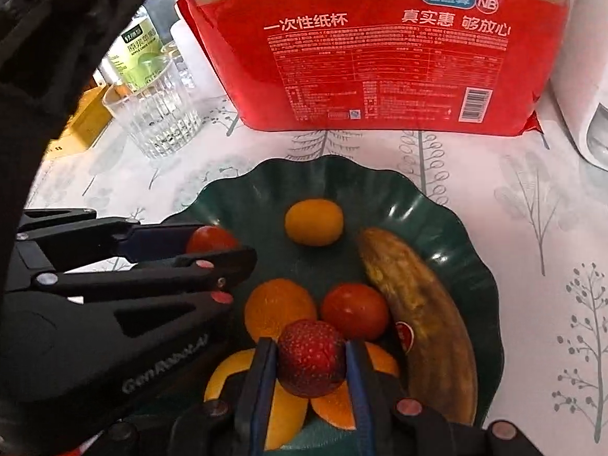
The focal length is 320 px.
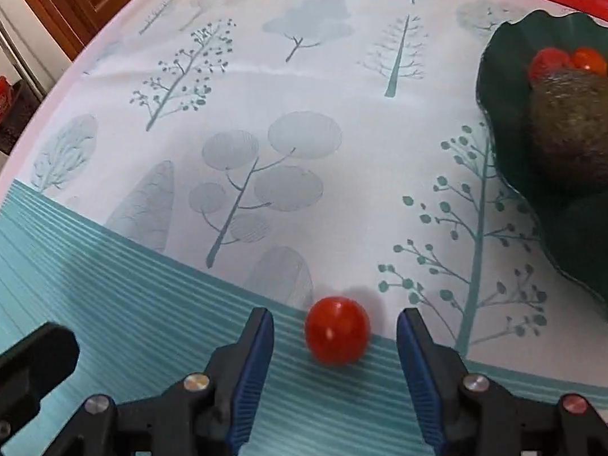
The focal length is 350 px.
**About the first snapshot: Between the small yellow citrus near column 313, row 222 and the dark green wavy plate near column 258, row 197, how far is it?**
around 2.3 inches

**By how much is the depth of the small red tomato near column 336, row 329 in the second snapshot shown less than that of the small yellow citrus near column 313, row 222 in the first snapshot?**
2.7 inches

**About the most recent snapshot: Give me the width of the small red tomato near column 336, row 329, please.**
around 1.0 inches

